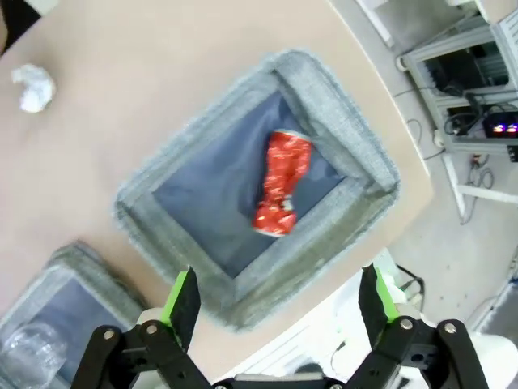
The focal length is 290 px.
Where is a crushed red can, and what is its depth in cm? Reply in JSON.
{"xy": [288, 156], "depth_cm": 34.1}
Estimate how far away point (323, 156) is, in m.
0.39
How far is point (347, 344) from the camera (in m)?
0.62
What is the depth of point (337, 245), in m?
0.35
